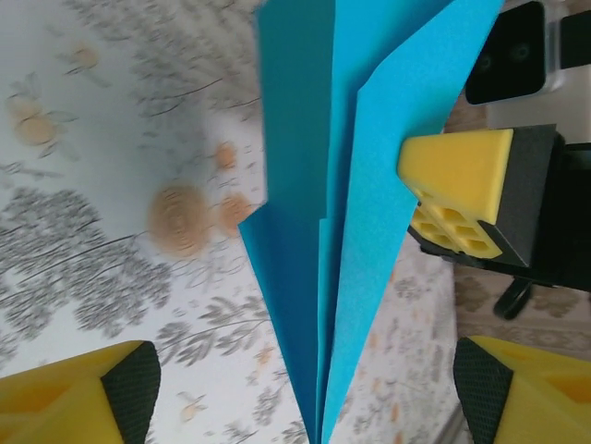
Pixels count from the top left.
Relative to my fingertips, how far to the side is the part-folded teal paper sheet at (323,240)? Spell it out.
right by six millimetres

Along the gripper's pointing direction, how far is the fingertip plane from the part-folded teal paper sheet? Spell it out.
thirty-five millimetres

